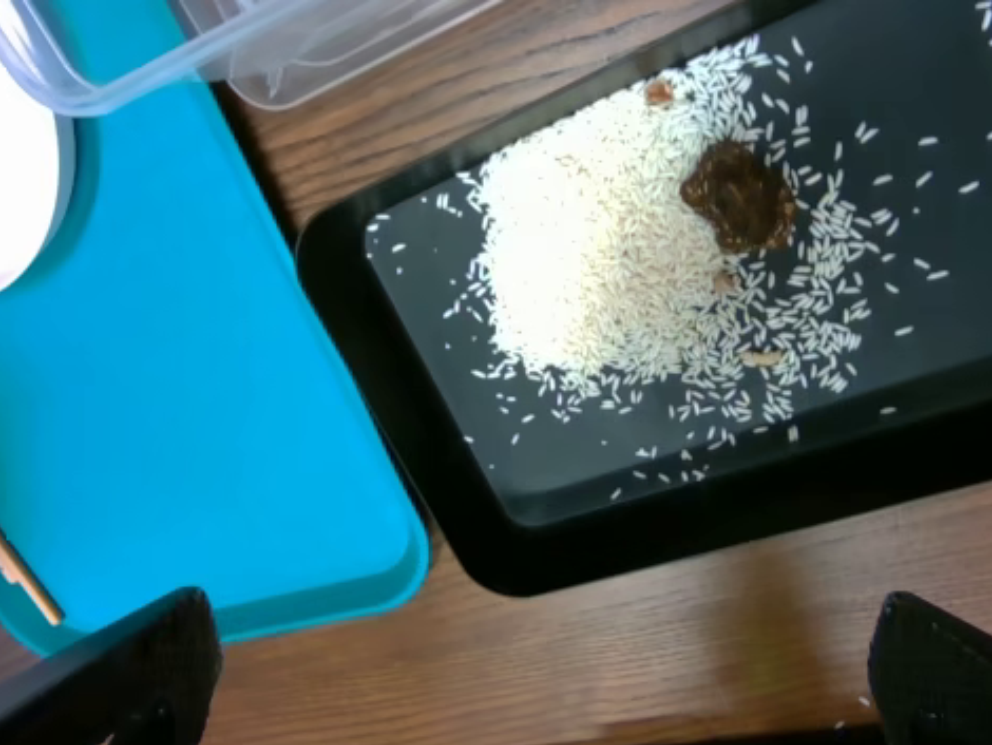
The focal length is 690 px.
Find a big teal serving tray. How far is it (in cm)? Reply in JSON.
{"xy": [131, 397], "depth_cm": 35.1}
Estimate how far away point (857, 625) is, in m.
0.33
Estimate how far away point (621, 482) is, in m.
0.32
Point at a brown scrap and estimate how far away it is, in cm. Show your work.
Position in the image: (737, 190)
Opposite edges: (705, 152), (781, 248)
Size in pixels = √((781 − 705)² + (248 − 152)²) = 122 px
True size ≈ 4.5 cm
Distance from the camera = focal length × true size ÷ size in pixels = 690 × 4.5 ÷ 122 = 25.5 cm
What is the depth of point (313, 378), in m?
0.33
